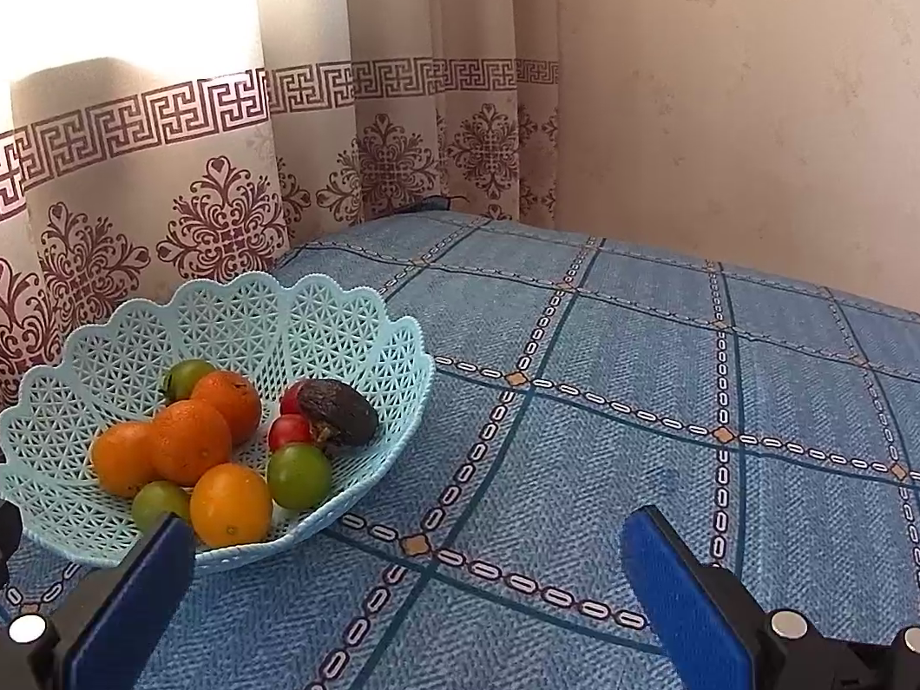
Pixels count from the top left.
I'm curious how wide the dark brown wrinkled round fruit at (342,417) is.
Close to 3.4 cm.
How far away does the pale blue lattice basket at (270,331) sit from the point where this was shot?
Depth: 32.5 cm.
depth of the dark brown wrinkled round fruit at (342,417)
23.3 cm or so.
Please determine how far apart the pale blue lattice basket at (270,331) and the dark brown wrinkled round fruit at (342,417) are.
Roughly 11.6 cm in a straight line.
